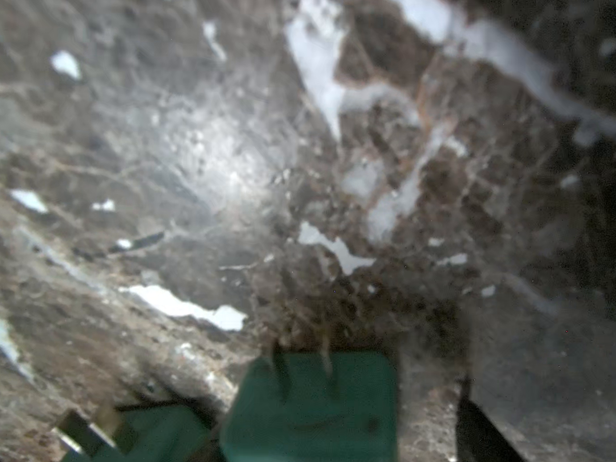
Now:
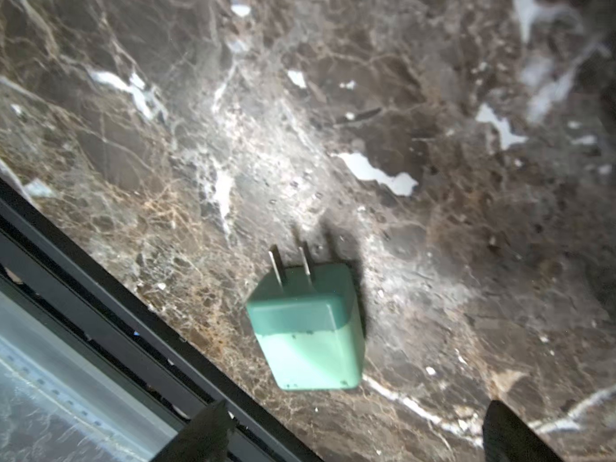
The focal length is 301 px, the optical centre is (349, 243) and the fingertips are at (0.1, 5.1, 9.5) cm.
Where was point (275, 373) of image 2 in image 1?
out of view
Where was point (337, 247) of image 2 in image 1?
[173, 386]
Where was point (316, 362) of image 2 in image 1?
out of view
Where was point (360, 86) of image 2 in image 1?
[123, 207]
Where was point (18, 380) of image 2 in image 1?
out of view
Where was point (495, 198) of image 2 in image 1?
[353, 328]
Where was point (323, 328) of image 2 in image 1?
out of view
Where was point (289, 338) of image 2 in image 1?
out of view
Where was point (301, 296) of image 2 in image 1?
out of view
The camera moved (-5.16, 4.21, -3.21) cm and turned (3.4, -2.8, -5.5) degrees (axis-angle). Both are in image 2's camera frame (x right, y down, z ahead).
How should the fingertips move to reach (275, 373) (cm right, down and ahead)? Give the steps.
Match in image 1: out of view, so can't triangulate
Depth ≈ 12.8 cm
Right of the camera ≈ -3.2 cm
Down from the camera ≈ 5.2 cm
Offset = (right, down, depth) - fingertips = (-3.2, 5.2, 12.8) - (0.1, 5.1, 9.5) = (-3.3, 0.1, 3.3) cm
Between the fingers? no
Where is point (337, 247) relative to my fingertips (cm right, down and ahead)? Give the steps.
Match in image 1: (173, 386)
Lens distortion: small
Without the rotation = (173, 386) rotated by (-3.4, 2.8, 5.5) degrees = (174, 387)
Shift in x = 174 - 337 = -163 px
Pixels from centre = 174 - 349 = -175 px
Depth = (focal length · move right - pixels from centre · move ahead) / shift = (301 · (-5.16) - (-175) · (-3.21)) / (-163) = (-1553.16 - 561.75) / (-163) = -2114.91 / (-163) = 13.0 cm
Right of the camera = (x - centre x) · depth / focal length = (337 - 349) · 13.0 / 301 = -0.5 cm
Down from the camera = (y - centre y) · depth / focal length = (247 - 243) · 13.0 / 301 = 0.2 cm
Offset = (right, down, depth) - fingertips = (-0.5, 0.2, 13.0) - (0.1, 5.1, 9.5) = (-0.6, -4.9, 3.5) cm
Between the fingers? no
